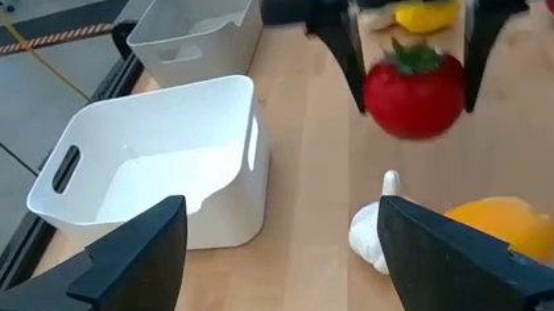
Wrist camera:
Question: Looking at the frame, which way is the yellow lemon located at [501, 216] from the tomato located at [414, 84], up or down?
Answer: Down.

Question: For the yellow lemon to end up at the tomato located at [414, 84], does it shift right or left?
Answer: Left.

